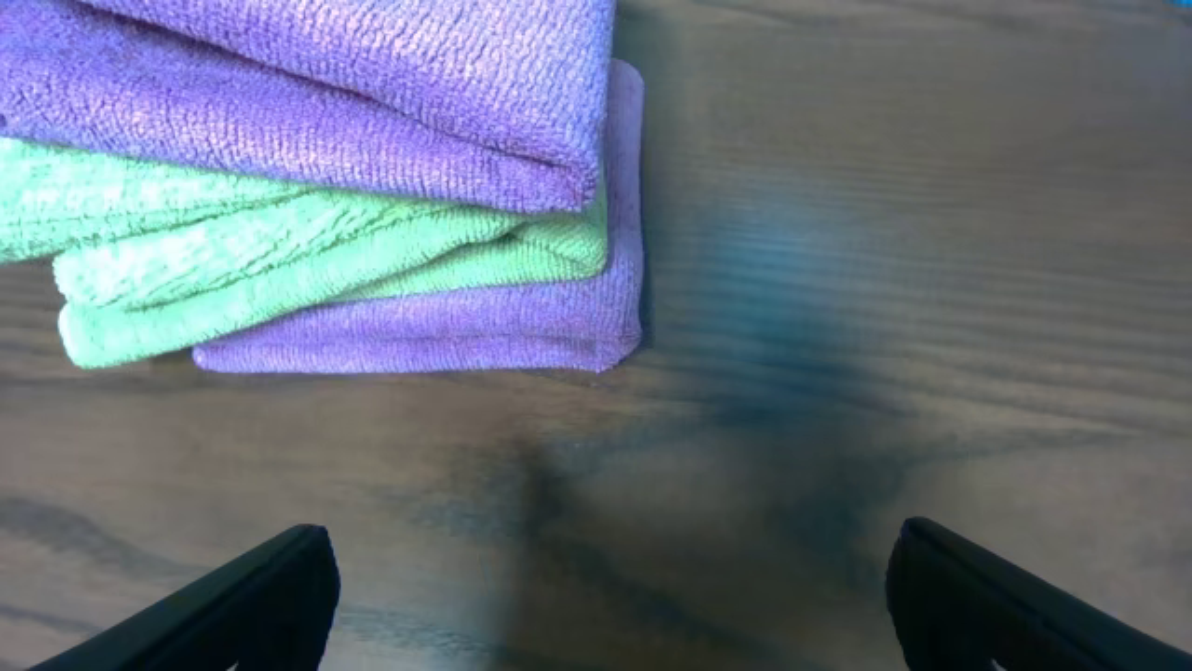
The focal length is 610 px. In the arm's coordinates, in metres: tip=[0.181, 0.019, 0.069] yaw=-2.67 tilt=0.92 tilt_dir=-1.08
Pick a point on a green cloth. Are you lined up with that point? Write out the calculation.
Green cloth: pixel (205, 250)
Where the gripper would land if it went straight down: (604, 589)
Error right in the image ~ -0.102 m
Error up in the image ~ 0.075 m
Image right, in the arm's axes = (cos(yaw), sin(yaw)) = (cos(-2.67), sin(-2.67)) = (-0.891, -0.454)
Image up, in the arm's axes = (-sin(yaw), cos(yaw)) = (0.454, -0.891)
Move = error right * image right + error up * image up = -0.102 * (-0.891, -0.454) + 0.075 * (0.454, -0.891) = (0.125, -0.021) m
Goal = tip + move = (0.181, 0.019) + (0.125, -0.021) = (0.306, -0.002) m
Length of the move = sqrt(0.125**2 + (-0.021)**2) = 0.127 m
Lined up (within 0.02 m)? 0.127 >= 0.02, so no
